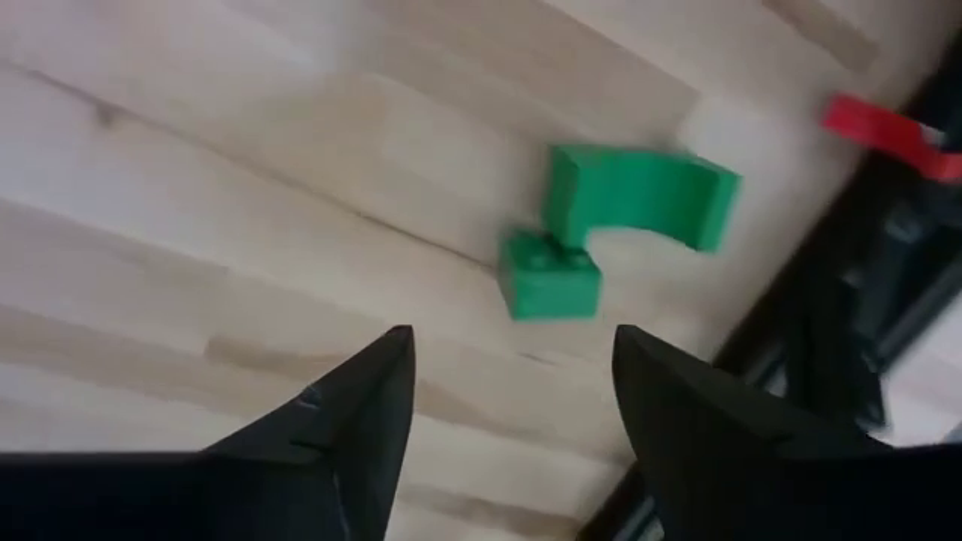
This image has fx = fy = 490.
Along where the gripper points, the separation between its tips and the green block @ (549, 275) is 74 mm.
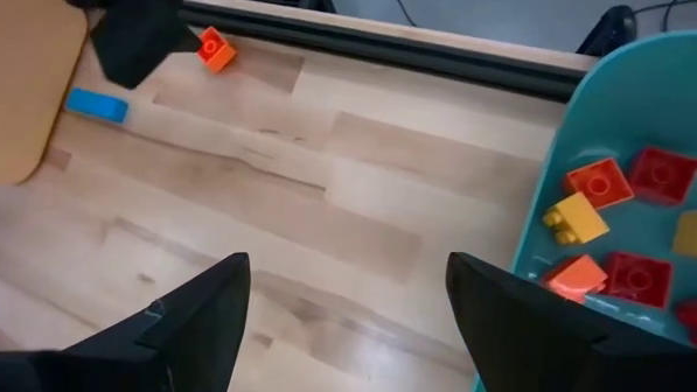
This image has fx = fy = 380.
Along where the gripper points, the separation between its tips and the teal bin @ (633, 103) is 146 mm.
